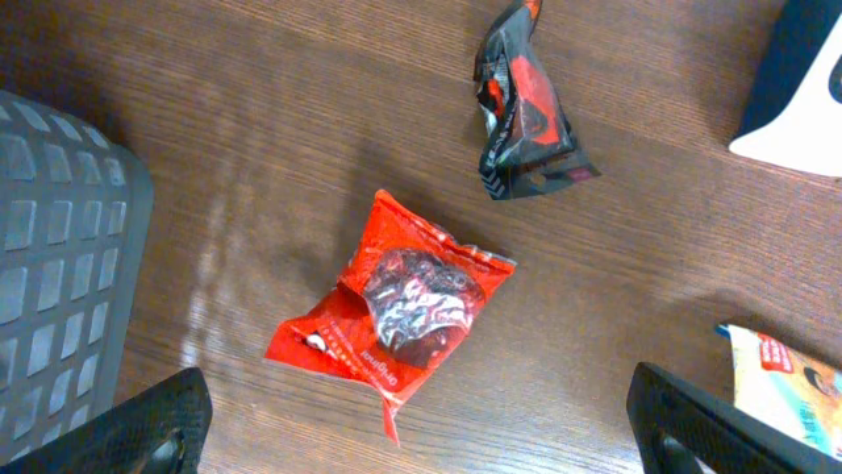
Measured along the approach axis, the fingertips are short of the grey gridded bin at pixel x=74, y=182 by fifteen centimetres.
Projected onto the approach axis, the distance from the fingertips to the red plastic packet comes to sixteen centimetres.
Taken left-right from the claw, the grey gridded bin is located nineteen centimetres to the left.
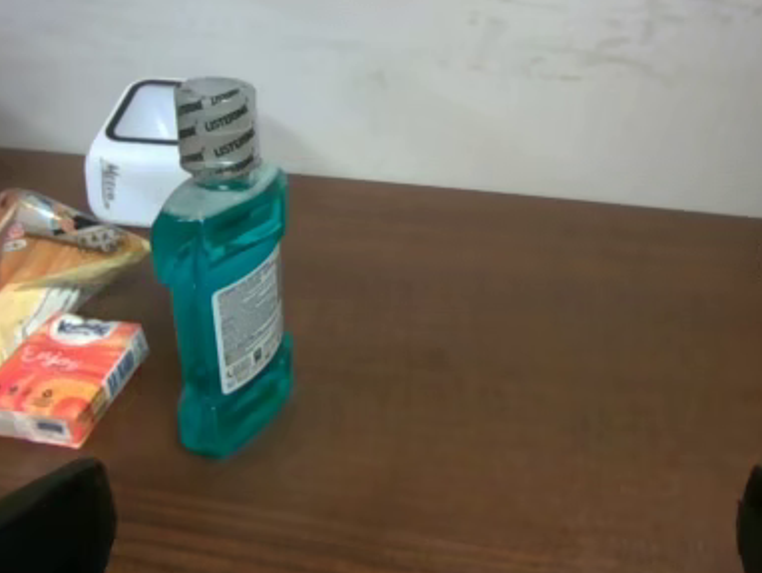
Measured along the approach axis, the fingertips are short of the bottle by seventeen centimetres.
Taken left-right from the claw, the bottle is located eight centimetres to the left.
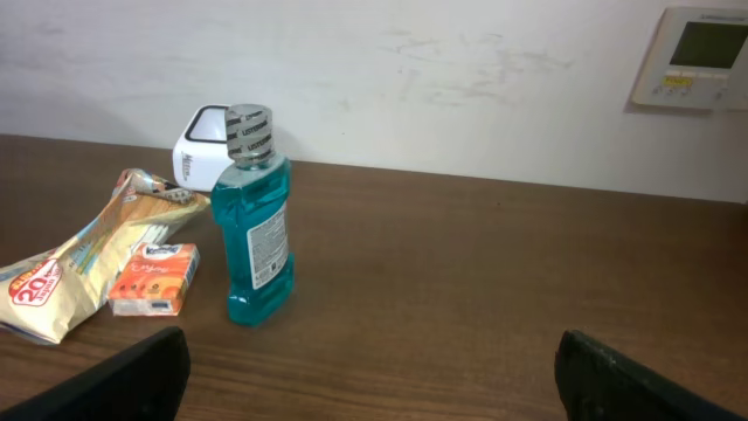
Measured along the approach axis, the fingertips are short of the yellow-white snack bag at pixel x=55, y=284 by sixteen centimetres.
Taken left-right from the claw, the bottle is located eight centimetres to the left.
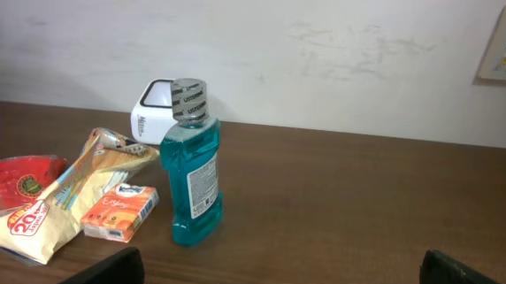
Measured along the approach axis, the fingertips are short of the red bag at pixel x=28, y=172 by twenty-two centimetres.
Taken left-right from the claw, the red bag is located twenty-nine centimetres to the left.
